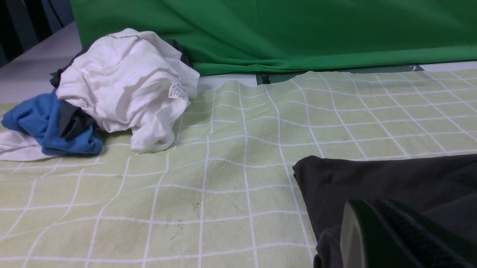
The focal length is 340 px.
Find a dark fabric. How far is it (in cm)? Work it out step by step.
Position in the image: (75, 121)
Edge pixels: (66, 138), (80, 107)
Span in pixels = √((80 − 66)² + (138 − 107)²) = 34 px
True span ≈ 4.3 cm
Distance from the camera = focal length × true span / span in pixels = 340 × 4.3 / 34 = 43.0 cm
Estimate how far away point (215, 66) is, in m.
0.627
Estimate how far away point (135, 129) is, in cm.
44.1
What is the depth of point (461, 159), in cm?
35.0
